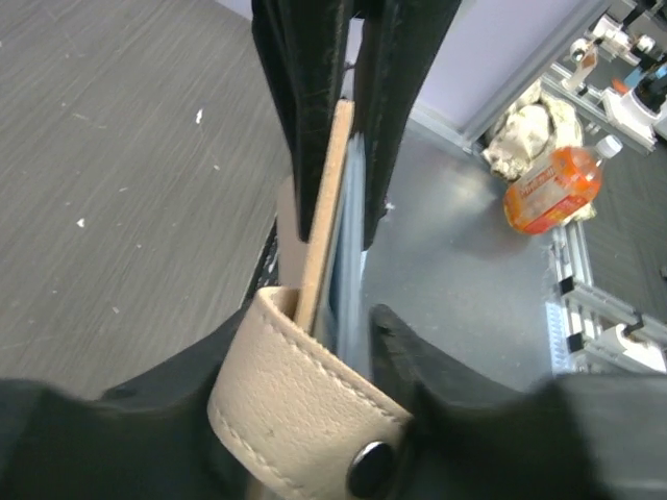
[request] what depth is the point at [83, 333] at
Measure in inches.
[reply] ~16.4 in
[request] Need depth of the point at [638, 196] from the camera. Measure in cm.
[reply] ~326.0 cm
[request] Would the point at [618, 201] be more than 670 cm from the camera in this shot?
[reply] no
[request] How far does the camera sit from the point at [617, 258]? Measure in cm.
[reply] ~266.8 cm
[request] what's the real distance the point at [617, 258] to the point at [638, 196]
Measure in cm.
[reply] ~90.1 cm
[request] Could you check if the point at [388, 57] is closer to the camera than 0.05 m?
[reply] no
